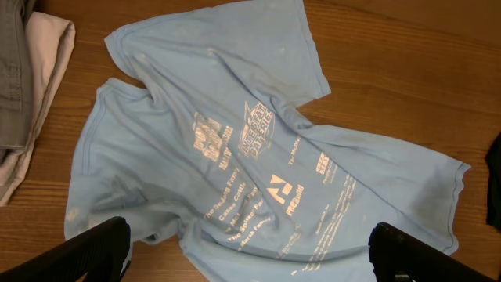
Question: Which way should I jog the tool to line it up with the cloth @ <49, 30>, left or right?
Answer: Left

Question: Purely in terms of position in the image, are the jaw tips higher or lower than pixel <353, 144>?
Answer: Lower

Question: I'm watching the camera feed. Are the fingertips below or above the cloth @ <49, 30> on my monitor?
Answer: Below

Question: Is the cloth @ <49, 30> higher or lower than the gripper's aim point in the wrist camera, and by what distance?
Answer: Up 58 millimeters

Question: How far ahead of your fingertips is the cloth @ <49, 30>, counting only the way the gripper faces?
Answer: Around 296 millimeters

